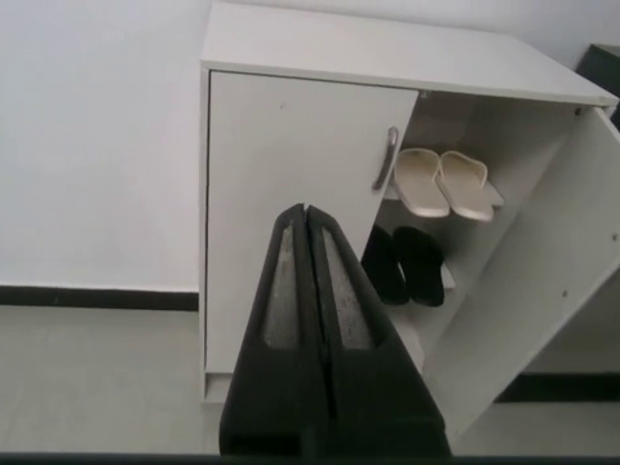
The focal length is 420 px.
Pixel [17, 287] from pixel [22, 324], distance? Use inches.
~4.3 in
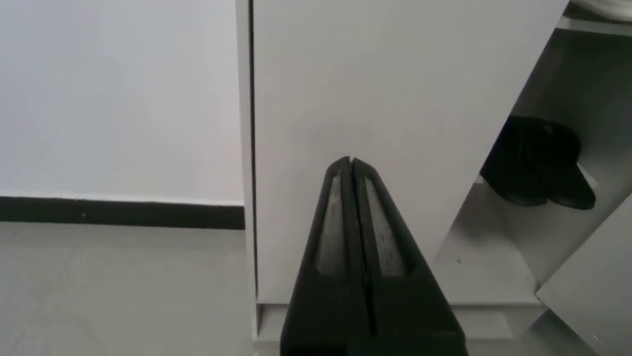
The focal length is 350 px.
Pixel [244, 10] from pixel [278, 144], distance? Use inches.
~5.4 in
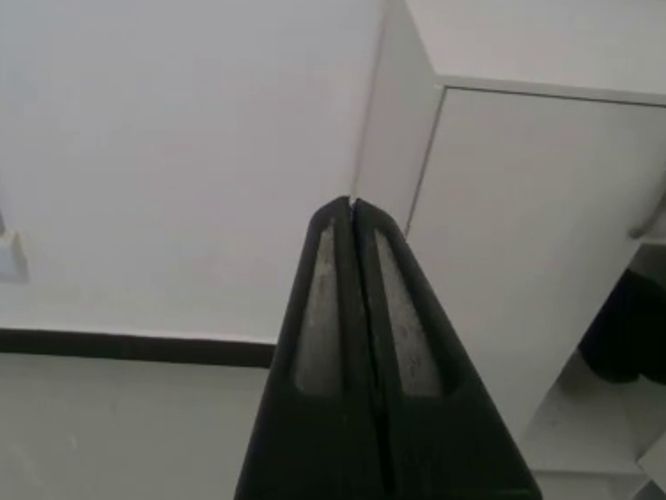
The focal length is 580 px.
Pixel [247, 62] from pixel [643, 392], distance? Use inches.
~36.3 in
